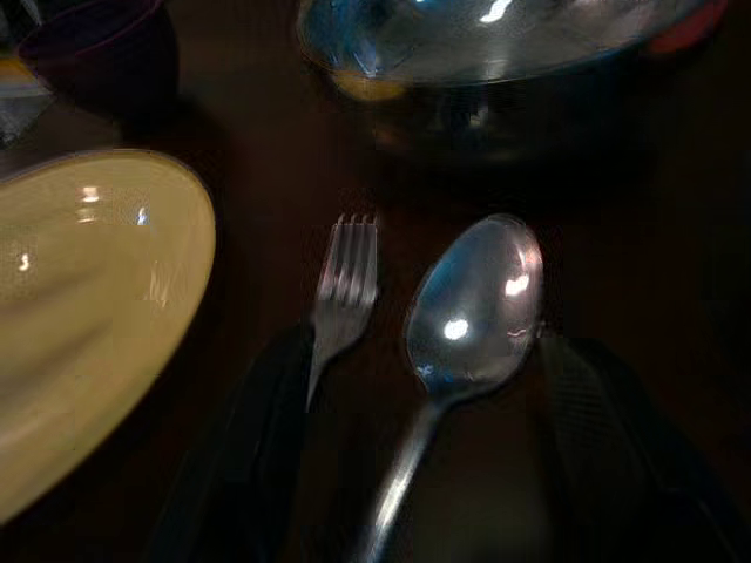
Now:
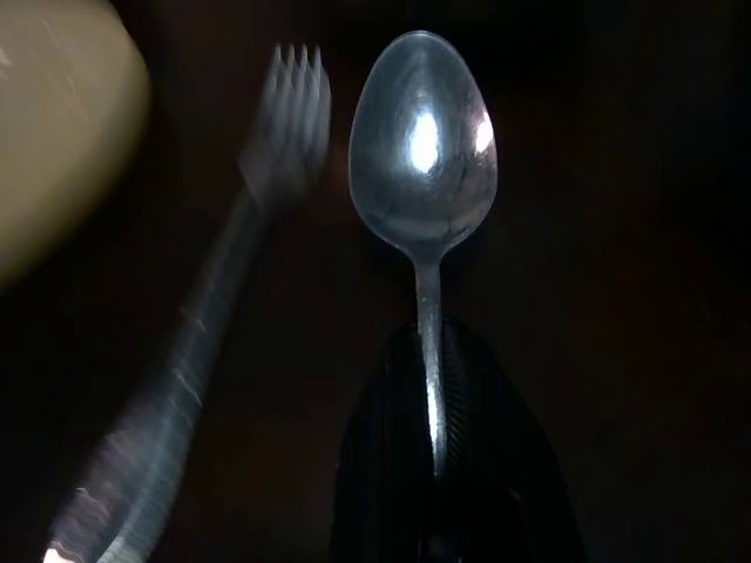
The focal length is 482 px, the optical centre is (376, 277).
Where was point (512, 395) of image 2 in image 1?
on the gripper
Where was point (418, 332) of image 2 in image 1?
on the gripper
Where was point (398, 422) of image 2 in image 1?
on the gripper
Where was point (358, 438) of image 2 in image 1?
on the gripper
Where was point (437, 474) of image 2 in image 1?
on the gripper
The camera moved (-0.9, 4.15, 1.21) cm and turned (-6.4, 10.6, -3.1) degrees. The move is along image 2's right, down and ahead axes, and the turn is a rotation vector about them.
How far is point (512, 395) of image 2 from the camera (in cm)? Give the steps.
In image 1: it moves with the camera, so can't triangulate
Depth ~ 8.1 cm
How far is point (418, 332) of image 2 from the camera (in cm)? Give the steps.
In image 1: it moves with the camera, so can't triangulate
Depth ~ 9.8 cm
